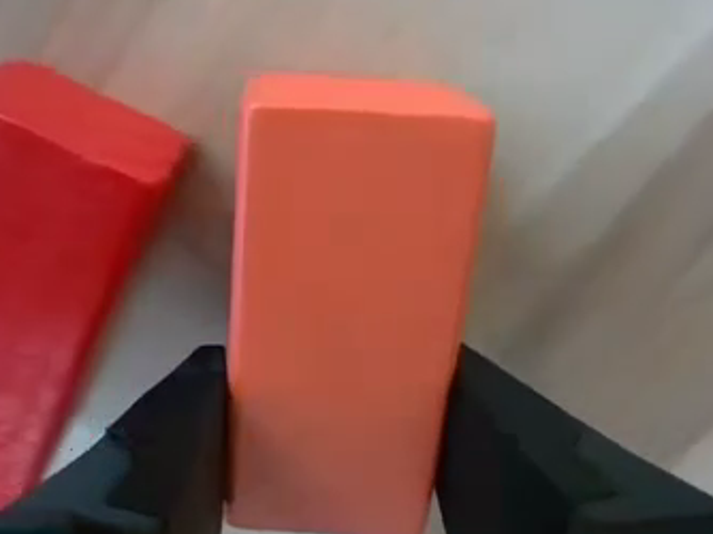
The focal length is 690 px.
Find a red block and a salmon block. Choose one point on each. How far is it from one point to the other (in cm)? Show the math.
Red block: pixel (43, 167), depth ≈ 7.8 cm
Salmon block: pixel (368, 150), depth ≈ 7.7 cm
Gap across the image ≈ 3.6 cm
Depth gap = 7.8 - 7.7 = 0.1 cm
Distance = sqrt(gap across the image^2 + depth gap^2) = sqrt(3.6^2 + 0.1^2) = 3.6 cm
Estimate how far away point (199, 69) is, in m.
0.098
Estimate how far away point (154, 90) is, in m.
0.099
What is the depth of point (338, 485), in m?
0.091
